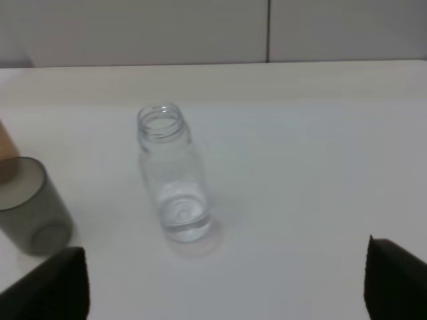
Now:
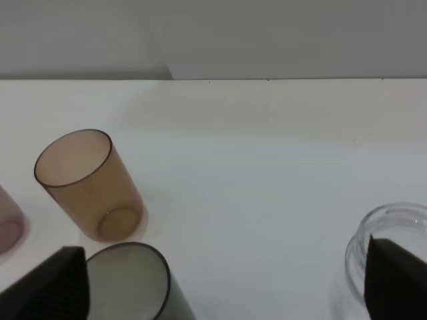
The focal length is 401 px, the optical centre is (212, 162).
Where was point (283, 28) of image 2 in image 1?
[95, 18]
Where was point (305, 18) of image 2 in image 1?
[109, 11]
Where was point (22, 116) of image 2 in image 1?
out of view
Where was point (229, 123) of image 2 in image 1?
[64, 92]
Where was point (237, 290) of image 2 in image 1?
[78, 192]
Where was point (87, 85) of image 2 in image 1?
out of view
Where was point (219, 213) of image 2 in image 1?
[61, 151]
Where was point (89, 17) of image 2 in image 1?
out of view
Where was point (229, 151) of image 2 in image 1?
[65, 111]
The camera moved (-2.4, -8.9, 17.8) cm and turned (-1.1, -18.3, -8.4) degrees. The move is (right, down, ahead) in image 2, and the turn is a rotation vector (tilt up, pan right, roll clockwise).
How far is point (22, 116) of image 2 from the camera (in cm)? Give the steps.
Same point in image 1: out of view, so can't triangulate
Estimated depth ≈ 58.1 cm
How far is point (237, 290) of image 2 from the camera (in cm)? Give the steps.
Same point in image 1: (78, 192)
Lens distortion: small
Without the rotation = (78, 192) rotated by (1.1, 18.3, 8.4) degrees = (208, 173)
Parallax in y = 173 - 290 = -117 px
Pixels from centre = 173 - 162 = 11 px
Depth = (focal length · move down - pixels from centre · move ahead) / parallax = (401 · (-8.9) - 11 · 17.8) / (-117) = (-3568.9 - 195.8) / (-117) = -3764.7 / (-117) = 32.2 cm
